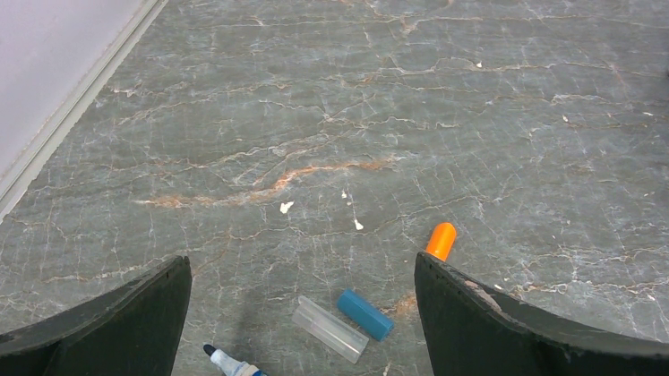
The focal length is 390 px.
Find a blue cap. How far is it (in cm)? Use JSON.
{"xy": [360, 311], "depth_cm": 20.0}
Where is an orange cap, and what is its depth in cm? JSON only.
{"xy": [444, 233], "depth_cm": 22.2}
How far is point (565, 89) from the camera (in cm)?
29.5
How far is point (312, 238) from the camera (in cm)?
23.5
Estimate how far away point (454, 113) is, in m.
0.286
